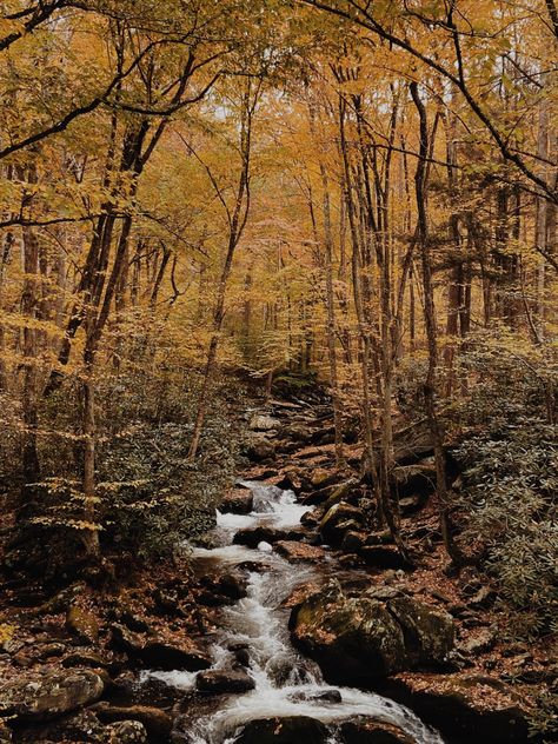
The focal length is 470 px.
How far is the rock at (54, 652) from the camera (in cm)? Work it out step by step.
Edge pixels: (39, 653), (66, 648)
True size ≈ 36.5 cm
Size in pixels = √((66 − 39)² + (653 − 648)²) = 27 px
Depth = focal length × true size / size in pixels = 470 × 36.5 / 27 = 635.4 cm
